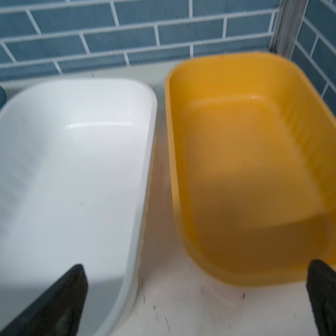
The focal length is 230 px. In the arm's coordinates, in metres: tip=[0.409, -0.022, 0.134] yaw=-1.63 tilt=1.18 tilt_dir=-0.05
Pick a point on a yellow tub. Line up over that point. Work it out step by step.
Yellow tub: at (260, 170)
Going straight down, the gripper lands at: (196, 312)
Offset right in the picture ≈ 0.080 m
Offset up in the picture ≈ 0.129 m
Picture right, in the arm's axes = (cos(yaw), sin(yaw)) = (cos(-1.63), sin(-1.63)) = (-0.059, -0.998)
Picture up, in the arm's axes = (-sin(yaw), cos(yaw)) = (0.998, -0.059)
Move = offset right * picture right + offset up * picture up = 0.080 * (-0.059, -0.998) + 0.129 * (0.998, -0.059) = (0.124, -0.087) m
New position = tip + move = (0.409, -0.022) + (0.124, -0.087) = (0.533, -0.109) m
Length of the move = sqrt(0.124^2 + (-0.087)^2) = 0.151 m
Lined up to begin with (within 0.02 m)? 0.151 >= 0.02, so no
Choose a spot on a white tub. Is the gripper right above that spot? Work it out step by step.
White tub: at (34, 178)
Going straight down, the gripper lands at: (196, 312)
Offset right in the picture ≈ -0.186 m
Offset up in the picture ≈ 0.122 m
Picture right, in the arm's axes = (cos(yaw), sin(yaw)) = (cos(-1.63), sin(-1.63)) = (-0.059, -0.998)
Picture up, in the arm's axes = (-sin(yaw), cos(yaw)) = (0.998, -0.059)
Move = offset right * picture right + offset up * picture up = -0.186 * (-0.059, -0.998) + 0.122 * (0.998, -0.059) = (0.133, 0.178) m
New position = tip + move = (0.409, -0.022) + (0.133, 0.178) = (0.542, 0.156) m
Length of the move = sqrt(0.133^2 + 0.178^2) = 0.222 m
Lined up (within 0.02 m)? 0.222 >= 0.02, so no
